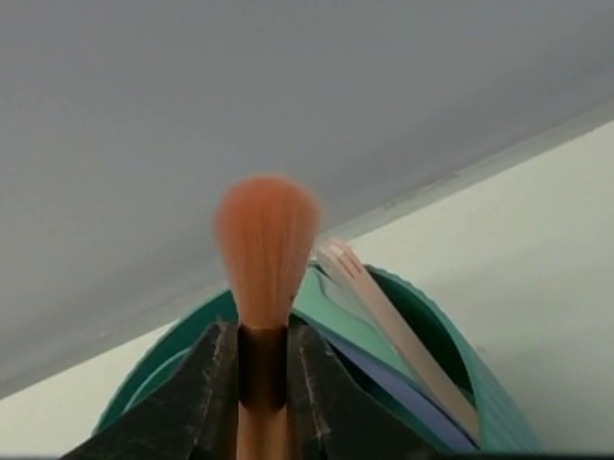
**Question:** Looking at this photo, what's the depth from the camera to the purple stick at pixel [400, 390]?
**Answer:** Around 0.230 meters.

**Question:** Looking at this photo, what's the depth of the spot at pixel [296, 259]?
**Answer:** Around 0.139 meters.

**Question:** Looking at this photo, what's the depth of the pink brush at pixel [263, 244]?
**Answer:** Around 0.134 meters.

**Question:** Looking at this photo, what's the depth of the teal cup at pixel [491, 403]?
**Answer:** Around 0.188 meters.

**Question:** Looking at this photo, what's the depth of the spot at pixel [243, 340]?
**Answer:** Around 0.138 meters.

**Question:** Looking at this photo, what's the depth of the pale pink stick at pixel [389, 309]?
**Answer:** Around 0.225 meters.

